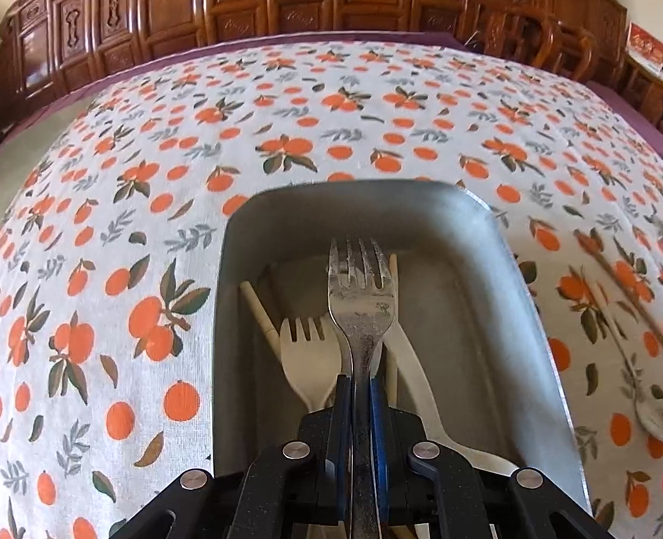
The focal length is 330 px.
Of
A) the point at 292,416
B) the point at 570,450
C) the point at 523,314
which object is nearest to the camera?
the point at 570,450

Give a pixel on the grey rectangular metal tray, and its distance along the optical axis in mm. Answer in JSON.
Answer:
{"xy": [534, 326], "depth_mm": 110}

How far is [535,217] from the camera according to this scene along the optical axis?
0.22m

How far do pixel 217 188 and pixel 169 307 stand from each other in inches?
4.06

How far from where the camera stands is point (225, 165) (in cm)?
25.6

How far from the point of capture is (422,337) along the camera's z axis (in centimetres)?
16.3

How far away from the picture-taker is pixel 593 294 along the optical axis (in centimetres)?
17.8

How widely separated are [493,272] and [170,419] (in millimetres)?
174

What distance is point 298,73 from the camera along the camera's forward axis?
0.38 m

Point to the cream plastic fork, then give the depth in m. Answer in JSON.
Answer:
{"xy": [305, 363], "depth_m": 0.128}

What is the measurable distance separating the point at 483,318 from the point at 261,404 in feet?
0.39

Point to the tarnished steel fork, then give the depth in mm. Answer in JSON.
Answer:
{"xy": [360, 314], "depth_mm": 129}

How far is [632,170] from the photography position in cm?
29.2

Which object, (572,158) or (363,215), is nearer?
(363,215)

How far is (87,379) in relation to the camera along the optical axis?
0.15 m

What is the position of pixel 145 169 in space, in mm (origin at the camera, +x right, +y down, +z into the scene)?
(-173, -96, 265)

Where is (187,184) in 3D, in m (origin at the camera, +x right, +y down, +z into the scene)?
(-0.116, -0.070, 0.245)

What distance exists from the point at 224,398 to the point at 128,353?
9.9cm

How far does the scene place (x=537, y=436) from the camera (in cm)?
10.3
